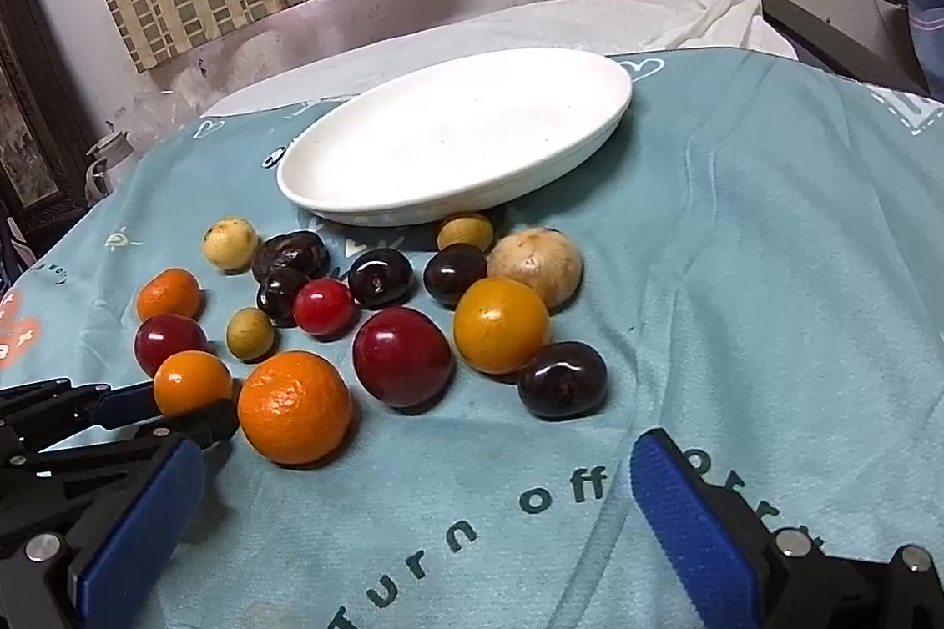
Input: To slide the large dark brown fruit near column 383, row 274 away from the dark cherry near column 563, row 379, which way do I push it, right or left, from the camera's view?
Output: left
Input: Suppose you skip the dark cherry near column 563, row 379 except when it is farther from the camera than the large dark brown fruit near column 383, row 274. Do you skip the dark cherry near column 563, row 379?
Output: yes
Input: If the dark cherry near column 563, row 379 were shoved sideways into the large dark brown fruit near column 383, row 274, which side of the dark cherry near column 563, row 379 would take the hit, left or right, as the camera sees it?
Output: left
